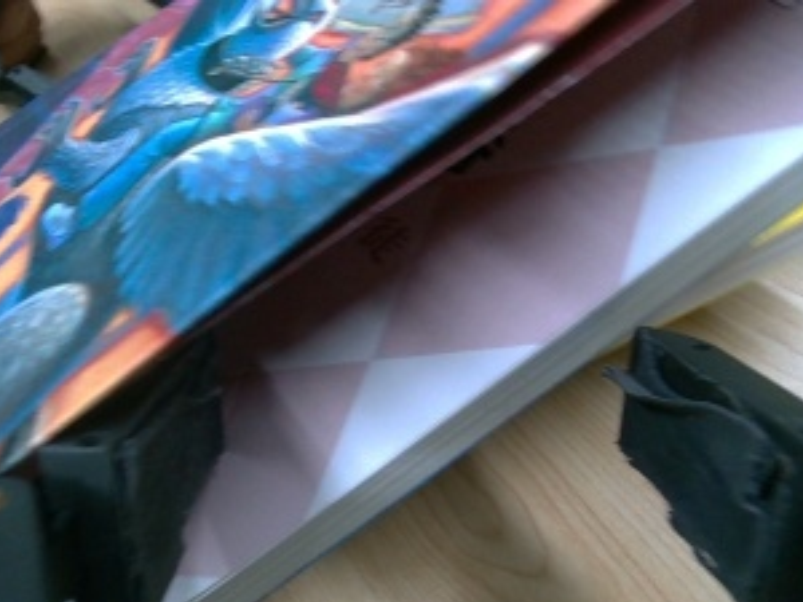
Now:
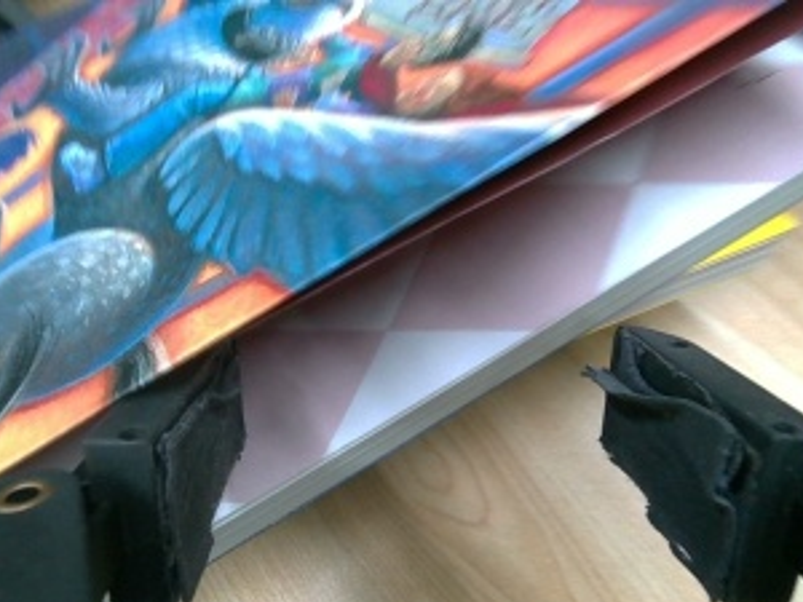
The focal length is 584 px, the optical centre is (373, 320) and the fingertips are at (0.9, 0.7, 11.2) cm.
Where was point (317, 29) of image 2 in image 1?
[286, 47]
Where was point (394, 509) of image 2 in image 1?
[438, 560]
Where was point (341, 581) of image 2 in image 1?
out of view
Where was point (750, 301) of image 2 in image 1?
out of view
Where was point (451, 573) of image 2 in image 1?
out of view
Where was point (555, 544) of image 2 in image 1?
[635, 594]
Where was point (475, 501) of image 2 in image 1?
[532, 546]
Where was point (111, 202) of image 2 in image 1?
[73, 255]
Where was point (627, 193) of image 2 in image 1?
[651, 161]
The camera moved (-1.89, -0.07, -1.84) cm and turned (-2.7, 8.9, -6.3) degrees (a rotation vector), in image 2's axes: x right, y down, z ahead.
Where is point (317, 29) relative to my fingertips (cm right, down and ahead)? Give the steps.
Same point in image 1: (286, 47)
Lens distortion: small
Without the rotation = (286, 47) rotated by (2.7, -8.9, 6.3) degrees = (222, -11)
Parallax in x = 222 - 317 = -95 px
Pixels from centre = 222 - 373 = -151 px
Depth = (focal length * move right - pixels from centre * move ahead) / parallax = (584 * (-1.89) - (-151) * (-1.84)) / (-95) = (-1103.76 - 277.84) / (-95) = -1381.6 / (-95) = 14.5 cm
Right of the camera = (x - centre x) * depth / focal length = (317 - 373) * 14.5 / 584 = -1.4 cm
Down from the camera = (y - centre y) * depth / focal length = (29 - 320) * 14.5 / 584 = -7.2 cm
Offset = (right, down, depth) - fingertips = (-1.4, -7.2, 14.5) - (0.9, 0.7, 11.2) = (-2.3, -7.9, 3.3) cm
Between the fingers? no
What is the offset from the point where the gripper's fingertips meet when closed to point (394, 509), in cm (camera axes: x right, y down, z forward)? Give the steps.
Same point in image 1: (438, 560)
Lens distortion: small
Without the rotation = (438, 560) rotated by (2.7, -8.9, 6.3) degrees = (322, 529)
Parallax in x = 322 - 394 = -72 px
Pixels from centre = 322 - 373 = -51 px
Depth = (focal length * move right - pixels from centre * move ahead) / parallax = (584 * (-1.89) - (-51) * (-1.84)) / (-72) = (-1103.76 - 93.84) / (-72) = -1197.6 / (-72) = 16.6 cm
Right of the camera = (x - centre x) * depth / focal length = (394 - 373) * 16.6 / 584 = 0.6 cm
Down from the camera = (y - centre y) * depth / focal length = (509 - 320) * 16.6 / 584 = 5.4 cm
Offset = (right, down, depth) - fingertips = (0.6, 5.4, 16.6) - (0.9, 0.7, 11.2) = (-0.3, 4.7, 5.4) cm
Between the fingers? no
